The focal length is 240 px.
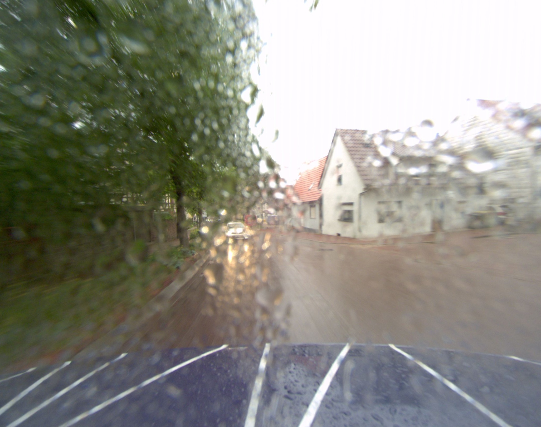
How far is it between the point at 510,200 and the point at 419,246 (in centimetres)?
1205

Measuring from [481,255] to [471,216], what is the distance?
7.87m

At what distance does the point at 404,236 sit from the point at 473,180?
5585 millimetres

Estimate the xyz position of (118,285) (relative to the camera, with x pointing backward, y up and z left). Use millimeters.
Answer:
(-4851, -1480, 3128)

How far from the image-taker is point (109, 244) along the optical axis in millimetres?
10082

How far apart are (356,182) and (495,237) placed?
7.63 m

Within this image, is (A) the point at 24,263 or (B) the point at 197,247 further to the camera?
(B) the point at 197,247

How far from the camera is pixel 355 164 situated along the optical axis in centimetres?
1405

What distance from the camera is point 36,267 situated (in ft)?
21.7

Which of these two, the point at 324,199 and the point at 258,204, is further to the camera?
the point at 258,204

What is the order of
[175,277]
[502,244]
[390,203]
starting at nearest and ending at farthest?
[175,277], [502,244], [390,203]

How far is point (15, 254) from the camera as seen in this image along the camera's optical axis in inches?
273

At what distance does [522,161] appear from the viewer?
1696 centimetres

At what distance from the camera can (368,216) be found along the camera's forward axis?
13.8m

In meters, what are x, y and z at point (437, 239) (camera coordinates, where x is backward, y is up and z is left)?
(-13.14, -1.45, -9.12)

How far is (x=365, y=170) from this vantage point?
13864 mm

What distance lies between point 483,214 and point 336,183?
9.00 m

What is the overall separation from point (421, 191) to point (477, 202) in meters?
4.40

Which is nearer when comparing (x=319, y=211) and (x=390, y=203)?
(x=390, y=203)

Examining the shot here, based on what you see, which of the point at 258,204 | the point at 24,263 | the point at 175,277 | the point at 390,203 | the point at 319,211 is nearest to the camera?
the point at 175,277

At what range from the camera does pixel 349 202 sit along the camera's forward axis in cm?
1517

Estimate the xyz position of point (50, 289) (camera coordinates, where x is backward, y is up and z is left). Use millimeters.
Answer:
(-6143, -1995, 5758)

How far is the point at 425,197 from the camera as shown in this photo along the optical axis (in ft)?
47.7
